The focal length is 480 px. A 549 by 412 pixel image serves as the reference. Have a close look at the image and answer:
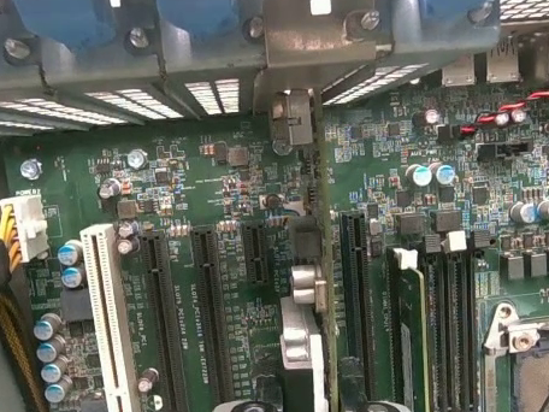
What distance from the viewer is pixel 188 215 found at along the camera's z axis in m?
0.20

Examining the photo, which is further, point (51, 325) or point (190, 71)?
point (51, 325)

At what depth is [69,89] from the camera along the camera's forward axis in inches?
3.55

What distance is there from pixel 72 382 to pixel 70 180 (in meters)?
0.09

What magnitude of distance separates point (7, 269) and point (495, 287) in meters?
0.19

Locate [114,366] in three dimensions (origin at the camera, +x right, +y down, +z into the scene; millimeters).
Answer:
(-64, 65, 190)

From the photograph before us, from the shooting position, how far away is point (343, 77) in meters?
0.11

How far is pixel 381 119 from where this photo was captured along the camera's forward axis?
0.645 ft

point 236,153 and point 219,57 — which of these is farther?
point 236,153

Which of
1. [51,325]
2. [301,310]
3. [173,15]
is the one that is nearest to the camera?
[173,15]

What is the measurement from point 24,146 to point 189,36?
137 mm

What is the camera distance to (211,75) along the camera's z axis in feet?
0.30

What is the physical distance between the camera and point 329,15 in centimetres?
8.4

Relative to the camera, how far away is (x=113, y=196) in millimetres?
193

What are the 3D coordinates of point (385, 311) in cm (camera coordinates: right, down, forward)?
(4.9, 4.6, 20.5)

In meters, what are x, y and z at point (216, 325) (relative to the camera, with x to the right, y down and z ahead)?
(-0.025, 0.051, 0.200)

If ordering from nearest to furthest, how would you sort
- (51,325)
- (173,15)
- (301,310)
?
(173,15) < (301,310) < (51,325)

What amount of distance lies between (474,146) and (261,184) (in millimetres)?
92

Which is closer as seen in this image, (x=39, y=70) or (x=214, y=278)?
(x=39, y=70)

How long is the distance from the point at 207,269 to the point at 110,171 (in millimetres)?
56

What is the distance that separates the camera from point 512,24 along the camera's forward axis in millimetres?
162

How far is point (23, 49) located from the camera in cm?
8.0

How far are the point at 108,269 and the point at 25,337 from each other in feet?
0.15
